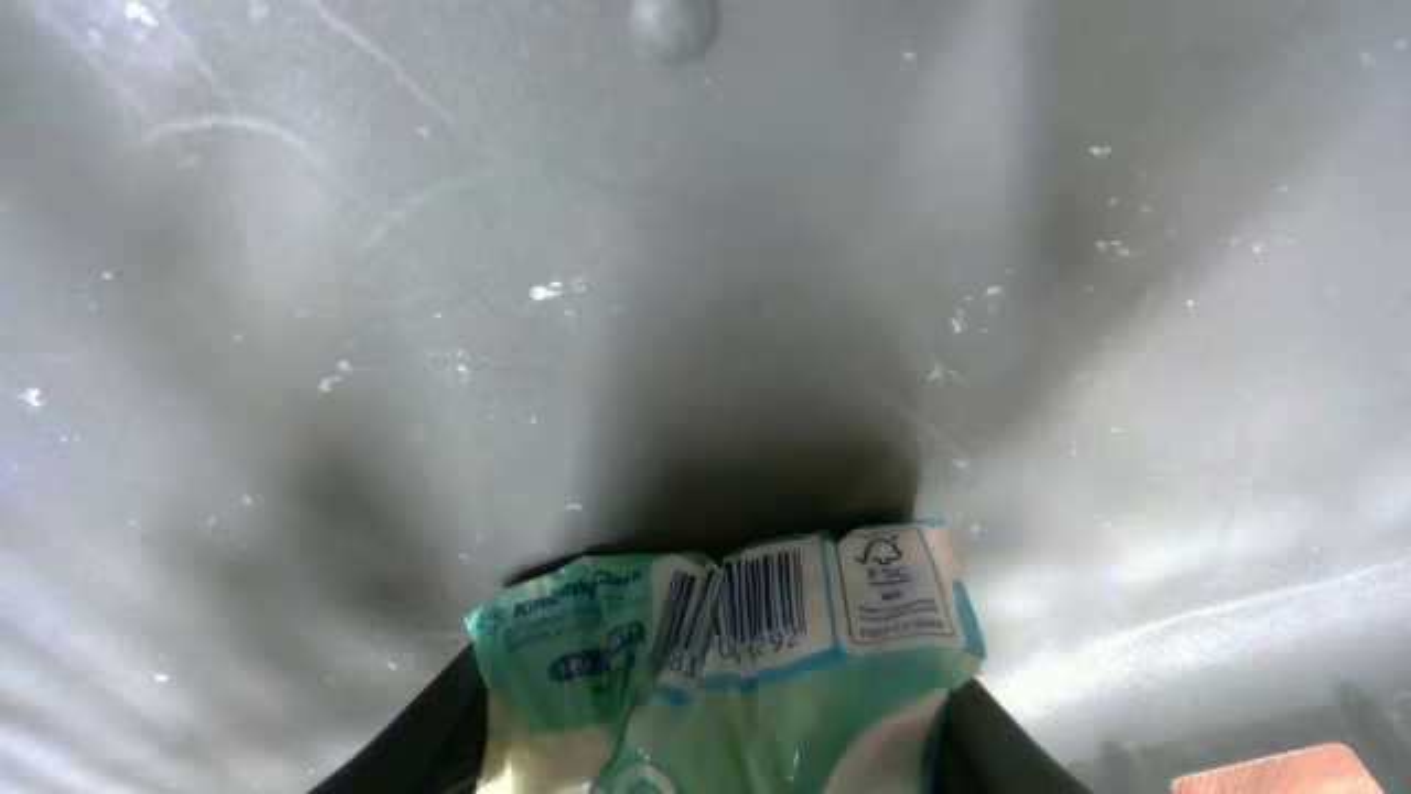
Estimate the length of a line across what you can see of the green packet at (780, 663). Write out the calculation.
Actual size ~ 5.0 cm
Opposite edges: (486, 680), (982, 653)
Size in the image = sqrt((982 - 486)**2 + (680 - 653)**2) = 497 px
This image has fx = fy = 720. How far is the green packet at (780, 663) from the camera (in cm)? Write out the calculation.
Depth = focal length * actual size / size in the image = 720 * 5.0 / 497 = 7.2 cm
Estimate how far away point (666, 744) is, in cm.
6.8
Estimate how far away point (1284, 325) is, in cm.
8.0
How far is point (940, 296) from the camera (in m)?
0.073
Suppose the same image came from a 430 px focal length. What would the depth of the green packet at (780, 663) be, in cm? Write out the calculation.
Depth = focal length * actual size / size in the image = 430 * 5.0 / 497 = 4.3 cm
